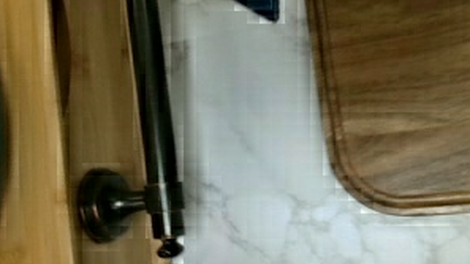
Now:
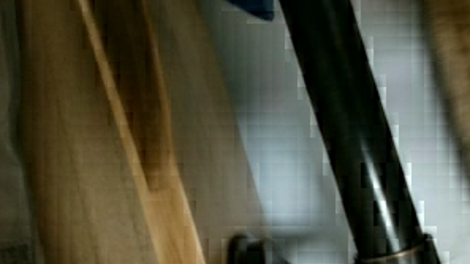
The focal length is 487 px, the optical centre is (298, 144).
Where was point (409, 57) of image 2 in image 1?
[308, 90]
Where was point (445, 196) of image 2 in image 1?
[318, 172]
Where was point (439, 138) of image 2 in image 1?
[319, 138]
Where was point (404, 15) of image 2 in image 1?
[308, 65]
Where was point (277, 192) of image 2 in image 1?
[227, 158]
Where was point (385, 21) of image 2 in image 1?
[297, 68]
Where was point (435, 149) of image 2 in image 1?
[316, 144]
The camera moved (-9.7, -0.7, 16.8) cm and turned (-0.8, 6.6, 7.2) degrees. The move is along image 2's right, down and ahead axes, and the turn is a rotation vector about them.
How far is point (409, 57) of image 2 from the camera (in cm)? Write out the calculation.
In image 1: (308, 90)
Lens distortion: small
Corrected for the turn = (308, 90) rotated by (0.8, -6.6, -7.2) degrees = (245, 86)
Parallax in x = 245 - 409 = -164 px
Pixels from centre = 245 - 298 = -53 px
Depth = (focal length * move right - pixels from centre * move ahead) / parallax = (487 * (-9.7) - (-53) * 16.8) / (-164) = (-4723.9 - (-890.4)) / (-164) = -3833.5 / (-164) = 23.4 cm
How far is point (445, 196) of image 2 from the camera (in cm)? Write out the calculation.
In image 1: (318, 172)
Lens distortion: small
Corrected for the turn = (318, 172) rotated by (0.8, -6.6, -7.2) degrees = (265, 166)
Parallax in x = 265 - 445 = -180 px
Pixels from centre = 265 - 298 = -33 px
Depth = (focal length * move right - pixels from centre * move ahead) / parallax = (487 * (-9.7) - (-33) * 16.8) / (-180) = (-4723.9 - (-554.4)) / (-180) = -4169.5 / (-180) = 23.2 cm
